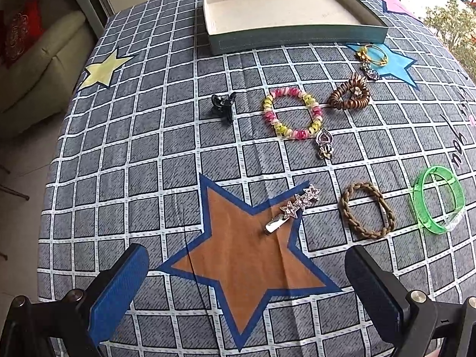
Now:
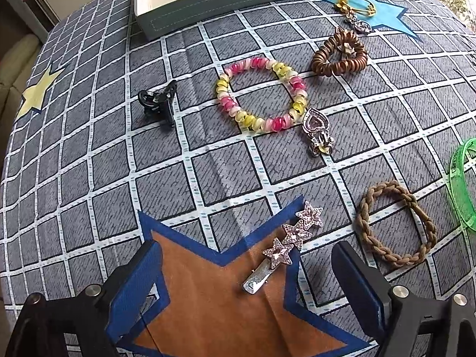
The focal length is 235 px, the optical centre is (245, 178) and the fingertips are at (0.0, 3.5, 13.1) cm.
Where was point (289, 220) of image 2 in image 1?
[299, 193]
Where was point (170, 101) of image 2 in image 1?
[231, 106]
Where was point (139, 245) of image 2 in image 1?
[196, 195]
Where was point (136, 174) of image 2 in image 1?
[201, 149]
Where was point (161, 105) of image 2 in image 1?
[225, 108]
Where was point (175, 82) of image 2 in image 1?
[235, 94]
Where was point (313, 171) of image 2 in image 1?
[318, 167]
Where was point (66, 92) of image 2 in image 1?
[137, 78]
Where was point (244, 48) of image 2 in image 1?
[285, 79]
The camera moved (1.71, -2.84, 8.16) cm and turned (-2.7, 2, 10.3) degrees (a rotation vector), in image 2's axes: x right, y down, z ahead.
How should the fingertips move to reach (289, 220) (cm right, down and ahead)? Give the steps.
Match in image 1: (299, 193)
Lens distortion: small
With the camera's turn undone = (299, 193) rotated by (2.7, -2, -10.3) degrees = (291, 173)
Shift in y = 173 - 220 = -47 px
Pixels from centre = 173 - 178 = -5 px
Depth = (focal length * move down - pixels from centre * move ahead) / shift = (235 * (-2.84) - (-5) * 8.16) / (-47) = (-667.4 - (-40.8)) / (-47) = -626.6 / (-47) = 13.3 cm
Right of the camera: about 2.6 cm
Down from the camera: about 2.5 cm
Offset = (right, down, depth) - fingertips = (2.6, 2.5, 13.3) - (0.0, 3.5, 13.1) = (2.6, -1.0, 0.2) cm
Between the fingers? maybe
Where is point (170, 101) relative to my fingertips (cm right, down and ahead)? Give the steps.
Match in image 1: (231, 106)
Lens distortion: too large to triangulate
Estimated depth: about 16.3 cm
Right of the camera: about -5.6 cm
Down from the camera: about -5.8 cm
Offset = (right, down, depth) - fingertips = (-5.6, -5.8, 16.3) - (0.0, 3.5, 13.1) = (-5.6, -9.3, 3.2) cm
Between the fingers? no
